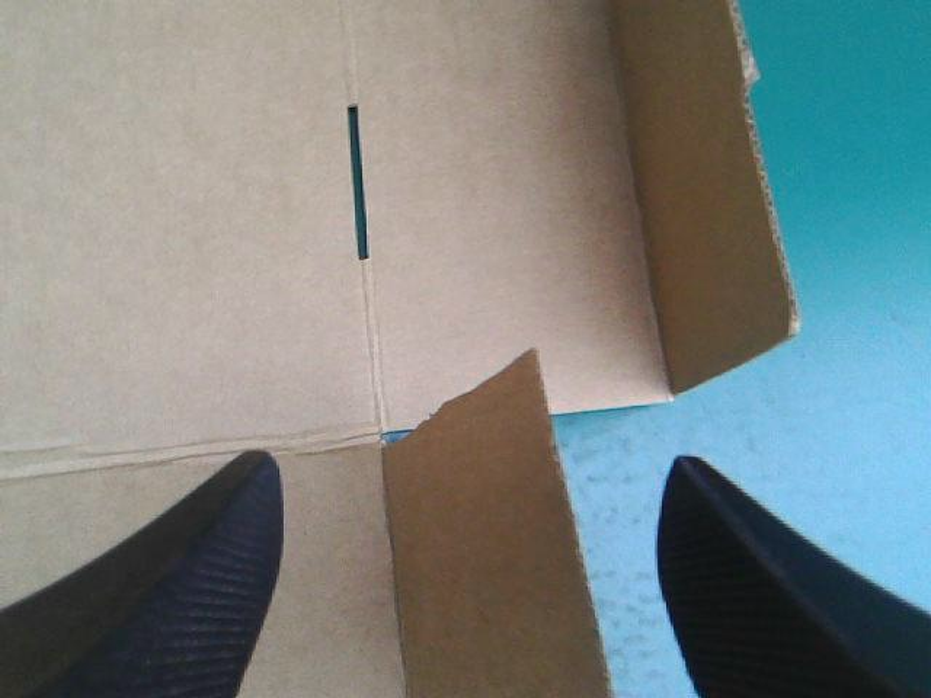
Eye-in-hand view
[INFO] the box @ column 538, row 167 horizontal offset from tool tip: Right by 2.7 cm
[INFO] up-down alignment to the box @ column 538, row 167, tool frame: Up by 2.9 cm
[INFO] forward gap from fingertips along the tool axis to the box @ column 538, row 167: 17.4 cm
